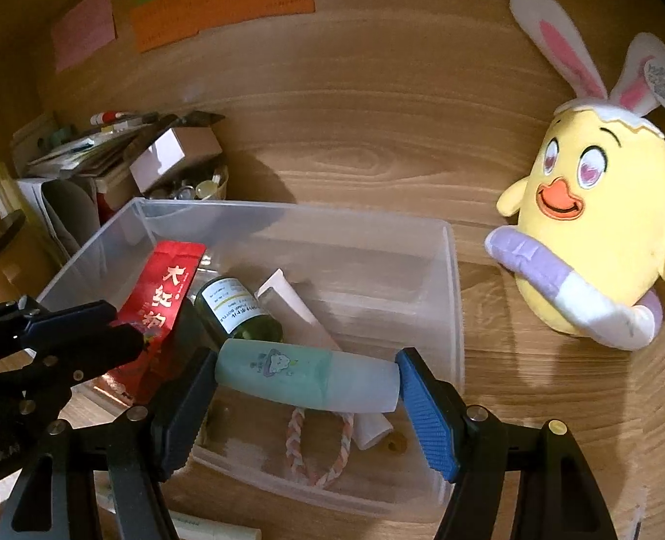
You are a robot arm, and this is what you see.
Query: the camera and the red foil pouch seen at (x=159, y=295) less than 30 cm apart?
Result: yes
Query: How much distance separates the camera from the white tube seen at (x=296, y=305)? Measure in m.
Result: approx. 0.209 m
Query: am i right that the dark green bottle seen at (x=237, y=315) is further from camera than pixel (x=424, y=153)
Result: no
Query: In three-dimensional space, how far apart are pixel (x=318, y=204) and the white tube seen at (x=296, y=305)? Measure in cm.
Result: approx. 15.3 cm
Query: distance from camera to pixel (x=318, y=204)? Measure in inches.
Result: approx. 12.9 in
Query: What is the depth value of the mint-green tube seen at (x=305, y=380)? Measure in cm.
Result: approx. 10.3 cm
